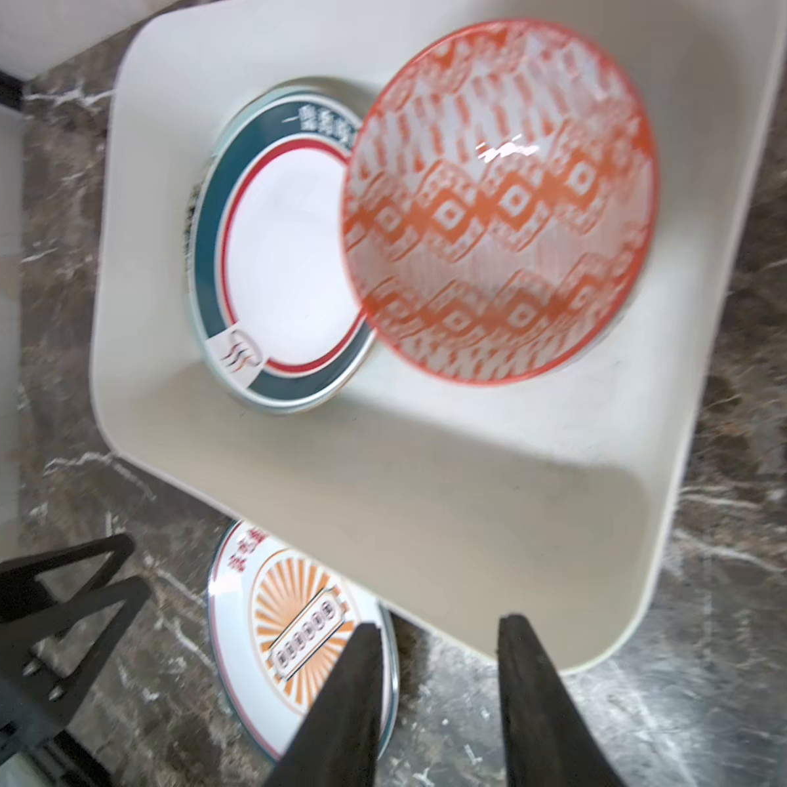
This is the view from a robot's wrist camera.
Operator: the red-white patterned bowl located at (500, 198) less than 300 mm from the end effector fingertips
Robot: Yes.
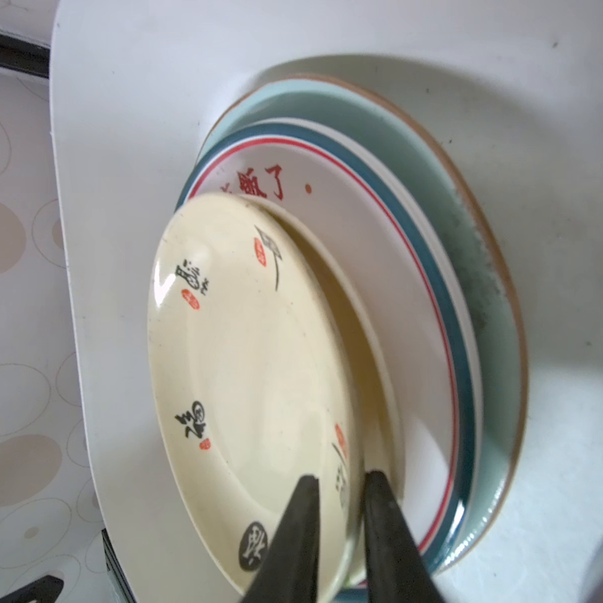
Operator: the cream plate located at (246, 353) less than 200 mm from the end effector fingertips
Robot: Yes.
